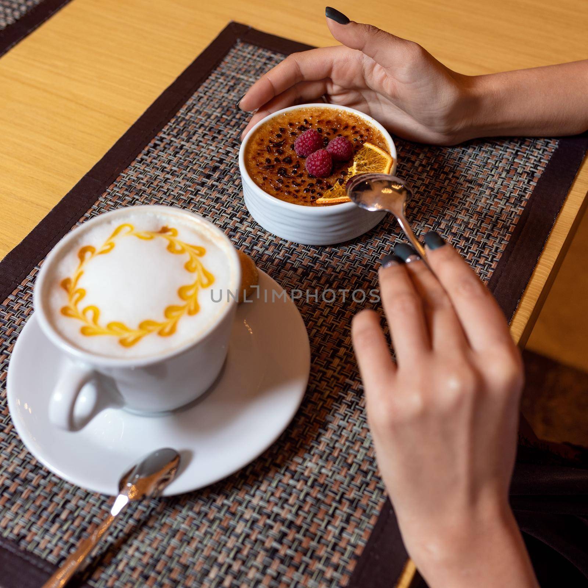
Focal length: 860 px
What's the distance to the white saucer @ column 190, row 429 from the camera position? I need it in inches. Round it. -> 18
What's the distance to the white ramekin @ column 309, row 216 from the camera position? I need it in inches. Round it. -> 20
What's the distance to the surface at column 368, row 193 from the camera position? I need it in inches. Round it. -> 20
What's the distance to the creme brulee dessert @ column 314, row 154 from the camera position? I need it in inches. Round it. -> 21
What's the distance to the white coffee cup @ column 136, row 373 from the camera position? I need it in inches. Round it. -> 16
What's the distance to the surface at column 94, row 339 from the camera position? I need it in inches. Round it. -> 16
